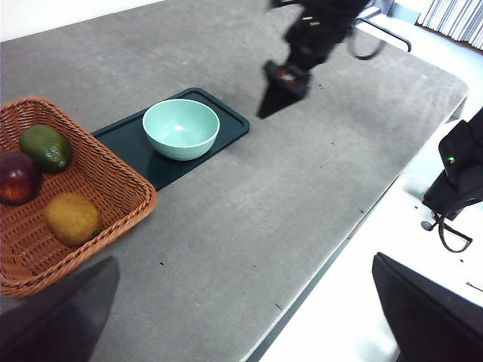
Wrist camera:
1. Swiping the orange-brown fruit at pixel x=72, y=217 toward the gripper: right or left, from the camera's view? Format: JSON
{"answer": "right"}
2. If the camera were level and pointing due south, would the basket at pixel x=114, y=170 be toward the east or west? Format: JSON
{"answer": "east"}
